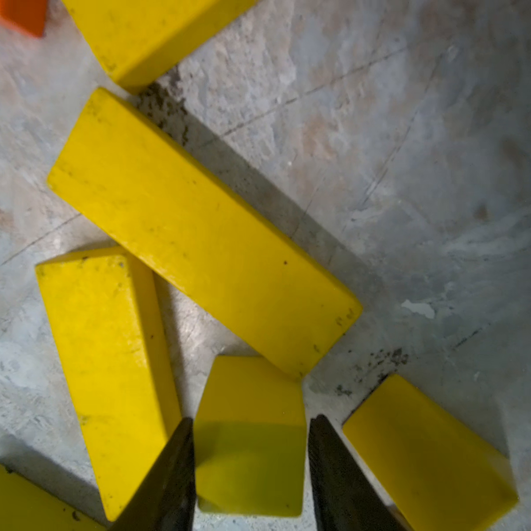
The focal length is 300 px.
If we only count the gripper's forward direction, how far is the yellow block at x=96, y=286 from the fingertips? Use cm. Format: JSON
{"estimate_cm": 1.1}

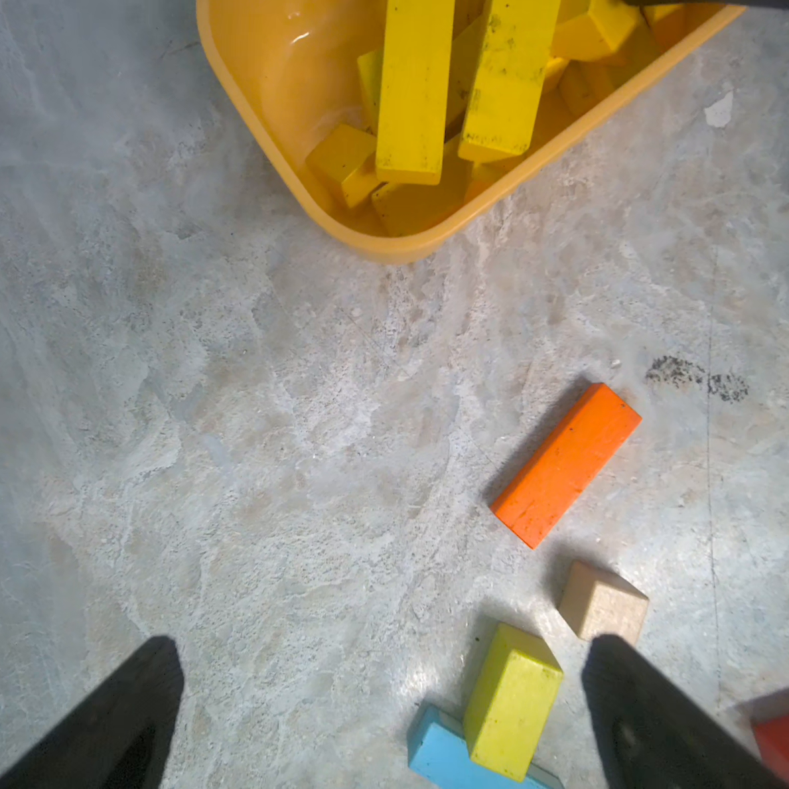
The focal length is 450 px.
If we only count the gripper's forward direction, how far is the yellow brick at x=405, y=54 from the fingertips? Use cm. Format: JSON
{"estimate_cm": 17.2}

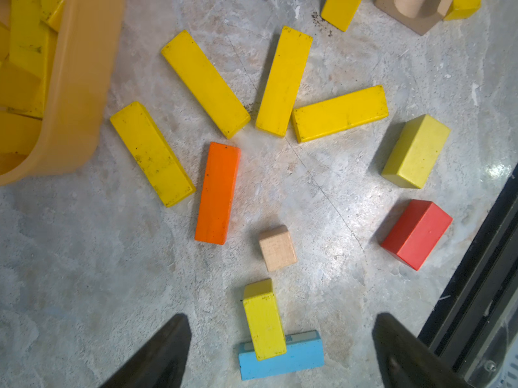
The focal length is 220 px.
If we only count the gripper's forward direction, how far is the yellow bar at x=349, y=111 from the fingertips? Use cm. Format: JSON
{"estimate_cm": 15.9}

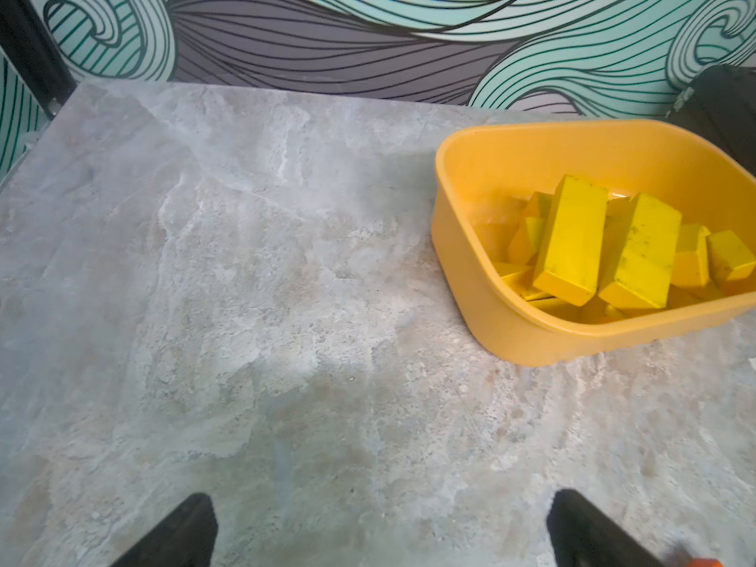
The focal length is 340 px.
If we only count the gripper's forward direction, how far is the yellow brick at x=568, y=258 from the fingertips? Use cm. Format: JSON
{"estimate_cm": 11.7}

